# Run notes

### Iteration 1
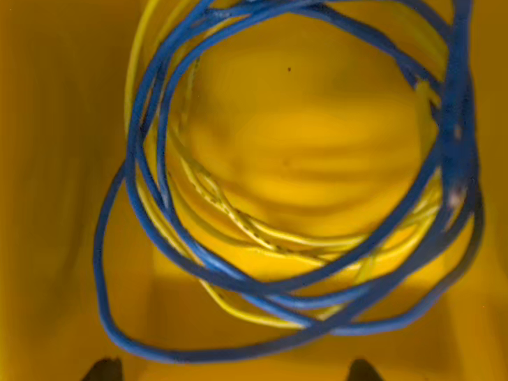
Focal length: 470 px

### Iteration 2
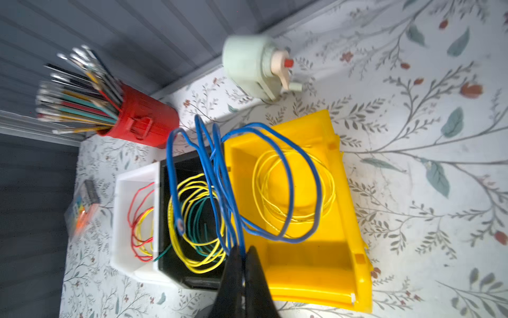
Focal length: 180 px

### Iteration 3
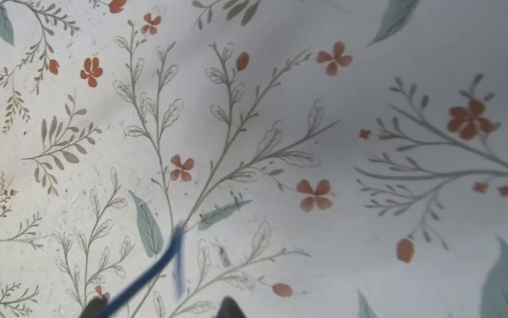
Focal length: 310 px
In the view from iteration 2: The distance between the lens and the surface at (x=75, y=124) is 11.2 inches.
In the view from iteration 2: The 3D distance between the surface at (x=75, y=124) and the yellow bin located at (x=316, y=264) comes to 15.9 inches.
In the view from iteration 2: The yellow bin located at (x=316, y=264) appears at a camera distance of 8.5 inches.
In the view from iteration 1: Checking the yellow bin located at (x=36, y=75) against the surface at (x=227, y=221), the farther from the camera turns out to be the surface at (x=227, y=221).
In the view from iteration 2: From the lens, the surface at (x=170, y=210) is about 9.6 inches away.
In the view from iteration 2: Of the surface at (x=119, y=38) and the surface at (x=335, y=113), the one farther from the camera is the surface at (x=119, y=38).
